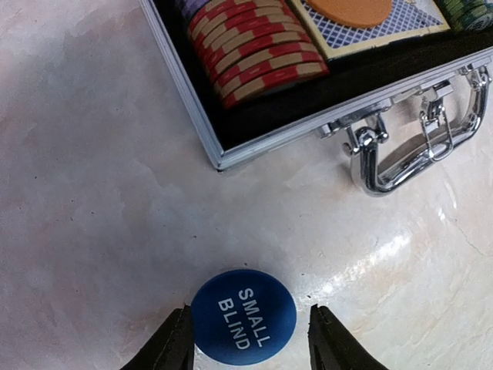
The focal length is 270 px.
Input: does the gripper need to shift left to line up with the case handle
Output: No
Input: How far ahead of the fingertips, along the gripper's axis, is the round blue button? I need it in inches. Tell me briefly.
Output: About 0.4 inches along the axis.
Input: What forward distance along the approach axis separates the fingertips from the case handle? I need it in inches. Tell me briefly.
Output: Around 1.3 inches to go.
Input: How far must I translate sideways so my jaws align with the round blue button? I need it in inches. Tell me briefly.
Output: About 0.1 inches to the left, I think.
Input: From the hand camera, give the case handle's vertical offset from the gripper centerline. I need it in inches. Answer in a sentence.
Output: Move 1.6 inches up.
